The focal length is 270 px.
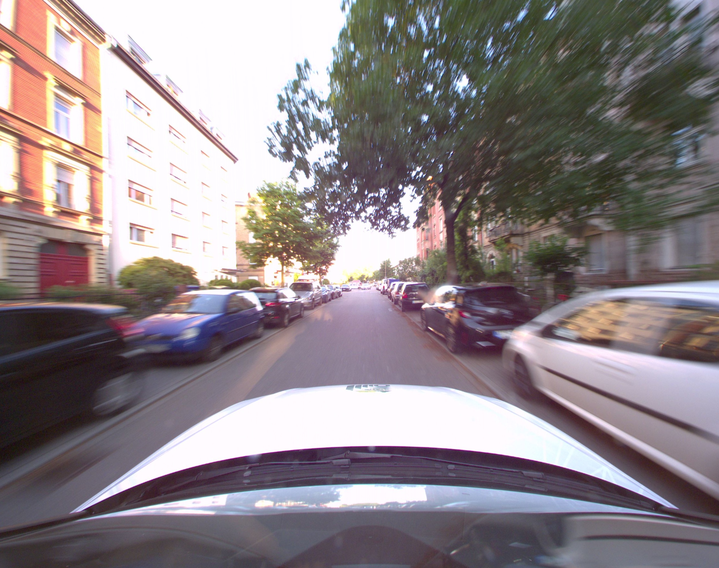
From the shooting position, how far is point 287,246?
60.5 ft

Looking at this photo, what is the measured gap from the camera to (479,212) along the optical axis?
840cm

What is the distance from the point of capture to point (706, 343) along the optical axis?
177 centimetres

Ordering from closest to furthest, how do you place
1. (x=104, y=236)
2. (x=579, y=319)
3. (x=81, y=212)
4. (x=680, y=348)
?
(x=680, y=348) → (x=579, y=319) → (x=81, y=212) → (x=104, y=236)

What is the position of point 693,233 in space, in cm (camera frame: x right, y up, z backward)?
(1176, 171, -963)

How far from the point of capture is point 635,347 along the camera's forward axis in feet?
6.68

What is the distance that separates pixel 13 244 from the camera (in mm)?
11658

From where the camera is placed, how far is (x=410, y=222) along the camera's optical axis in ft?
46.1

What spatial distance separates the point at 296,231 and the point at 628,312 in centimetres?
1684

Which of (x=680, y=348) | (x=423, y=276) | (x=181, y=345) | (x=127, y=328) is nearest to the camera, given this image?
(x=680, y=348)

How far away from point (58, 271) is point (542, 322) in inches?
808

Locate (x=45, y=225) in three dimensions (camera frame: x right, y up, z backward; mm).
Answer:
(-15167, 2666, -12801)

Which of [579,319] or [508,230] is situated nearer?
[579,319]

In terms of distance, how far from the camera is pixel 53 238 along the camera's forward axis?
13.2 metres

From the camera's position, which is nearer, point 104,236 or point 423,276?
point 104,236

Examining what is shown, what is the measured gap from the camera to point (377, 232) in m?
13.0

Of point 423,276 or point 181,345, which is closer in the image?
point 181,345

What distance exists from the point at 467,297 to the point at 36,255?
61.4 feet

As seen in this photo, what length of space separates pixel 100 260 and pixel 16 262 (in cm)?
374

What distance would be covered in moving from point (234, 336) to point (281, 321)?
301cm

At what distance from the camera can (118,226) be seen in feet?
54.7

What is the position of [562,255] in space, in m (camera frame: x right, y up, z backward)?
(9.85, 1.32, -13.35)

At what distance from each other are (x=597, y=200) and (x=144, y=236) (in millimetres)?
25121
